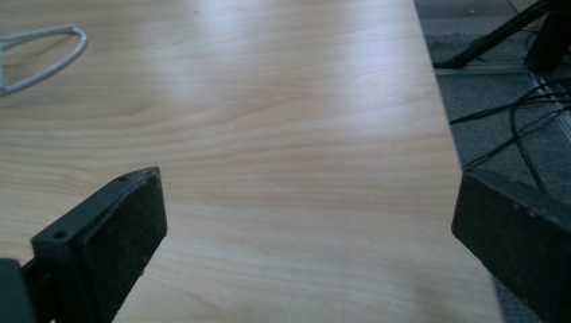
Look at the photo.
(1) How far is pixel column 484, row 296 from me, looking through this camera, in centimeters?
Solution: 10.9
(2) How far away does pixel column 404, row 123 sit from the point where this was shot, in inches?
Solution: 6.7
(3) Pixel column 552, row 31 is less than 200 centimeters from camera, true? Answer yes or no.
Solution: Yes.
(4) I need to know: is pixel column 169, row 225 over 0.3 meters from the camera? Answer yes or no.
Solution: No.
